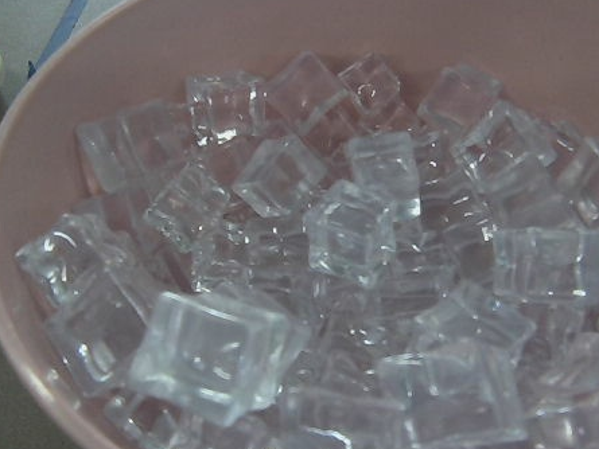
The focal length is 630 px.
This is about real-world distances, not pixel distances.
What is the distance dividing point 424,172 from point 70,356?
0.130 metres

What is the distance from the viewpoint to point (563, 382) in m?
0.151

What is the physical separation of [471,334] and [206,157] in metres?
0.110

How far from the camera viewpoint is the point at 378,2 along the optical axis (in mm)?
233

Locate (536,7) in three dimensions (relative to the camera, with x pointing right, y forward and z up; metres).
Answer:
(0.081, 0.213, 0.075)

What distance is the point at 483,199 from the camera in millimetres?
207

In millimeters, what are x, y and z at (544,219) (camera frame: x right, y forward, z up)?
(77, 195, 1)

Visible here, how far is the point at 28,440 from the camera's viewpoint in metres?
0.211

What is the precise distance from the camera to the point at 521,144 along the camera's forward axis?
20.7 centimetres

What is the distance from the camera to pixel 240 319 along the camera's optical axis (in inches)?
5.50

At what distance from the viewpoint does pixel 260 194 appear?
0.210m

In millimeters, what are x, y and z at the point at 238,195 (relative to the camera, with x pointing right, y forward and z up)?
(-21, 214, 10)

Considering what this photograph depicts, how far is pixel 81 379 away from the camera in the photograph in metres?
0.146

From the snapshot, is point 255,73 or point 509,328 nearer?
point 509,328

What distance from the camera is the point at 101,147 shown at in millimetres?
198

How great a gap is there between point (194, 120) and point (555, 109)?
0.424 ft

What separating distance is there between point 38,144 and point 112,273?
0.159 feet

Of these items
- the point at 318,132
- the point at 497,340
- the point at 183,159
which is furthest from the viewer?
the point at 318,132

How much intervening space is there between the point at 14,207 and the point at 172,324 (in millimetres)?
60

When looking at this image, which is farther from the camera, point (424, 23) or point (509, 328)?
point (424, 23)

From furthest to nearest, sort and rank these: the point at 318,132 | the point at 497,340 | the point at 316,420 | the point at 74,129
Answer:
the point at 318,132 > the point at 74,129 > the point at 497,340 > the point at 316,420

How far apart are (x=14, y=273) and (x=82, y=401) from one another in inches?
1.57

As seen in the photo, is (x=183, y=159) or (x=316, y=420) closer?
(x=316, y=420)
